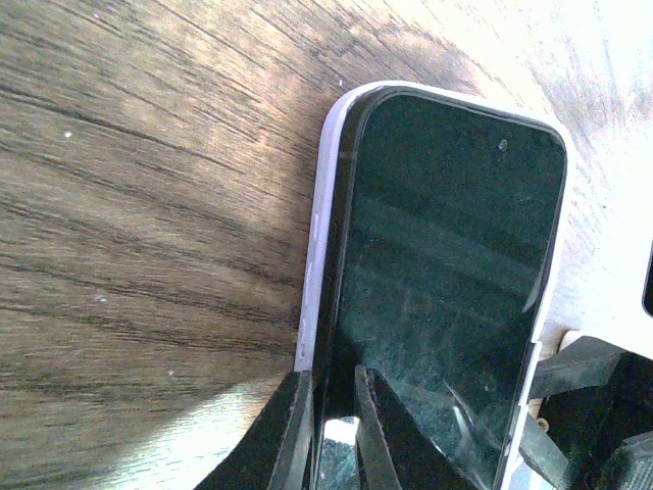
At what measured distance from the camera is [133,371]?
7.7 cm

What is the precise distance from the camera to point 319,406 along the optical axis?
9.8 cm

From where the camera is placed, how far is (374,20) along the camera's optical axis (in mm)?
102

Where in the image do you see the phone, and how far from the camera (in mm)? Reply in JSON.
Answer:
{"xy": [449, 307], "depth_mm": 110}

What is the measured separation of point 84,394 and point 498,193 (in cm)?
10.6

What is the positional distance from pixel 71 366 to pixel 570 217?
0.274 m

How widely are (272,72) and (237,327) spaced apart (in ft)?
0.186

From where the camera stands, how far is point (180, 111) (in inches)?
2.89

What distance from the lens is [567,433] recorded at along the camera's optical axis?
0.168 metres

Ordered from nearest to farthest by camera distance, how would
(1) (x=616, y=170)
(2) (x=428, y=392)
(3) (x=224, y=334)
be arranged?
(3) (x=224, y=334) → (2) (x=428, y=392) → (1) (x=616, y=170)

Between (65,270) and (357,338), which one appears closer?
(65,270)

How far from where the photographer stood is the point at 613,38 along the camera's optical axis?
9.38 inches

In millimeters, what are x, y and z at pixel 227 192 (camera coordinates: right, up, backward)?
(-22, 12, -84)

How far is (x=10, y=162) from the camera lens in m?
0.058

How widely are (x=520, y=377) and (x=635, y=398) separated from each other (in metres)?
0.080

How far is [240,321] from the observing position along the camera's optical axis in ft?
0.304

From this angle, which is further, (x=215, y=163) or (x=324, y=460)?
(x=324, y=460)

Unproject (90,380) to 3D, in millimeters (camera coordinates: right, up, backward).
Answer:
(-44, -24, -72)
